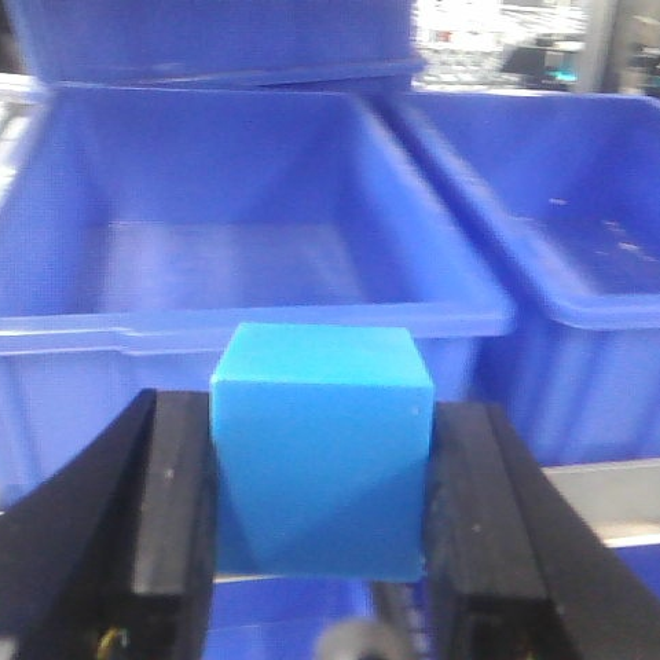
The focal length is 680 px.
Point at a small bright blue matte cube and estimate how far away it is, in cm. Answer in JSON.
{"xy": [322, 409], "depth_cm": 10.2}
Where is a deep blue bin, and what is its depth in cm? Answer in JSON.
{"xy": [167, 216], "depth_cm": 81.4}
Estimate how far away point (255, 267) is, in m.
0.747
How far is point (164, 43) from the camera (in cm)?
75.1
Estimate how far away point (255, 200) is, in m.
0.819
